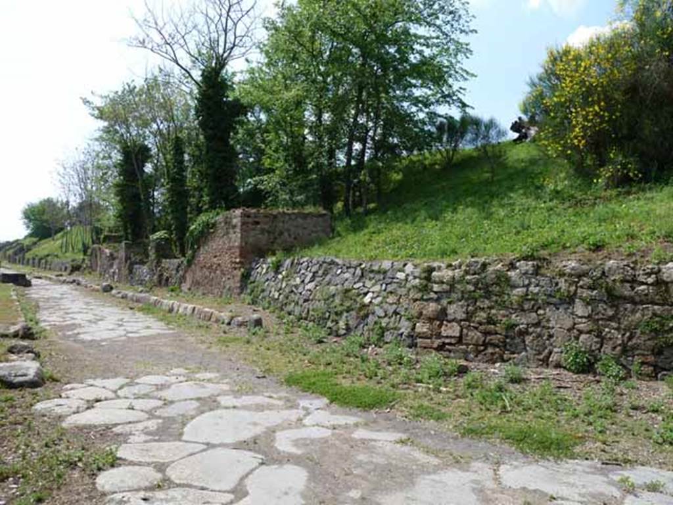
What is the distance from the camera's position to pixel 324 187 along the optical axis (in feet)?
55.4

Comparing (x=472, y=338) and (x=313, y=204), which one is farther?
(x=313, y=204)

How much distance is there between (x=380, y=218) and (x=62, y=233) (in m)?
52.4

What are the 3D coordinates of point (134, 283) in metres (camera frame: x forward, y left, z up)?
(21.12, 8.36, -1.29)

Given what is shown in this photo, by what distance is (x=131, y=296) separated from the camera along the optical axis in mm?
15312

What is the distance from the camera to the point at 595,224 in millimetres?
7270

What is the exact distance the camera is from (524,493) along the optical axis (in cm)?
307

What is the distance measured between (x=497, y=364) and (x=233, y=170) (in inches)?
543

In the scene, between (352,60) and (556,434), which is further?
(352,60)

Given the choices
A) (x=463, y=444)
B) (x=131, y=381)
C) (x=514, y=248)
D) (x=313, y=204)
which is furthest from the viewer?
(x=313, y=204)

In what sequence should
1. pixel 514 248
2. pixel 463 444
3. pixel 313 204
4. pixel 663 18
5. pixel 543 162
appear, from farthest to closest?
pixel 313 204, pixel 543 162, pixel 663 18, pixel 514 248, pixel 463 444

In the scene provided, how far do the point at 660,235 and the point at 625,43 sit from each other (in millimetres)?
5783

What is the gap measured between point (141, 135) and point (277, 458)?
28307mm

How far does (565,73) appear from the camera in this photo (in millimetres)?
10398

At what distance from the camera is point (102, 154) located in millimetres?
34250

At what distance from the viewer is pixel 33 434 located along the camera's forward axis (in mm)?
3791

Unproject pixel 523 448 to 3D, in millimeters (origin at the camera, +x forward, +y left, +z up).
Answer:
(3818, -1398, -1462)

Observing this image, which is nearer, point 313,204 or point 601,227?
point 601,227

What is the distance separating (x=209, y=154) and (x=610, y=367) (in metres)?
15.0

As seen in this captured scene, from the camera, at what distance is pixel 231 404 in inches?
190

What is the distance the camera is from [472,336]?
6402 mm

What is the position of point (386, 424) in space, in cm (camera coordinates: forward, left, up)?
(439, -43, -148)

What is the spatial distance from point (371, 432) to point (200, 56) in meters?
20.1
